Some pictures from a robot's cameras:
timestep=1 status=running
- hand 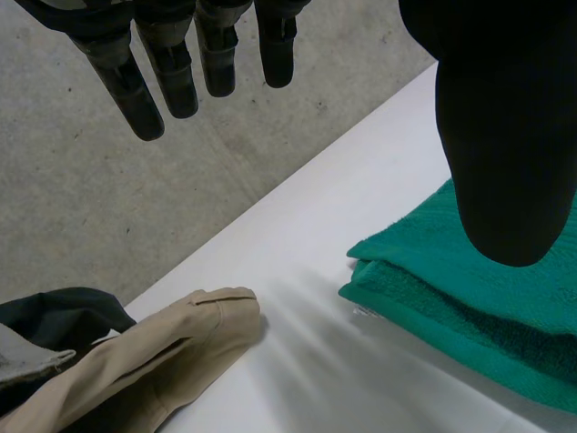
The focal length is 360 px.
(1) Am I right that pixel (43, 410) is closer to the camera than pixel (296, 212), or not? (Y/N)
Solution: Y.
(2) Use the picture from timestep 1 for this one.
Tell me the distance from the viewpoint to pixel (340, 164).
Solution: Its depth is about 57.5 cm.
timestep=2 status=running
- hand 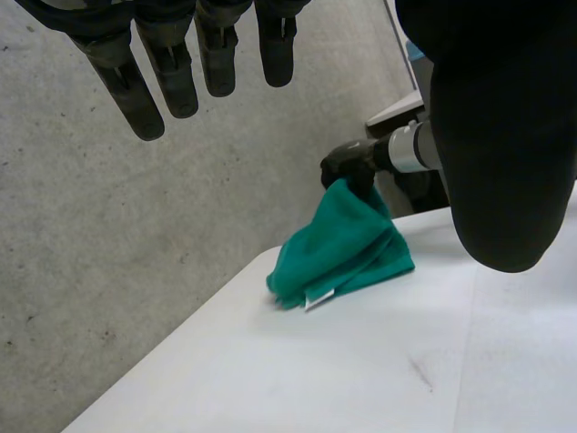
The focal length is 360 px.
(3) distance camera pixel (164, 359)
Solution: Estimated at 59.6 cm.
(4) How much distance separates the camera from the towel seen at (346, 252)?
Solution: Approximately 52.7 cm.
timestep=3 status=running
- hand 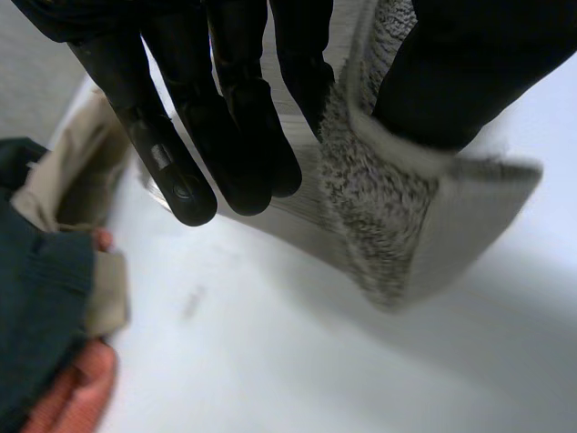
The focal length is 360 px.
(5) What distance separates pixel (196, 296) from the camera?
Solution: 27.9 cm.
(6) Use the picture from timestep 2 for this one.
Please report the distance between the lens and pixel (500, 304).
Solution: It's 36.8 cm away.
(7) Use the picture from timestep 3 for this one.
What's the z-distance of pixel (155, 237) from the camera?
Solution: Close to 33.7 cm.
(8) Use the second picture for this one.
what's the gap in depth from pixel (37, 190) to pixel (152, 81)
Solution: About 21.6 cm.
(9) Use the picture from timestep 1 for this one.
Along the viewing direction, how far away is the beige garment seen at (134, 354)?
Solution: I'd estimate 23.7 cm.
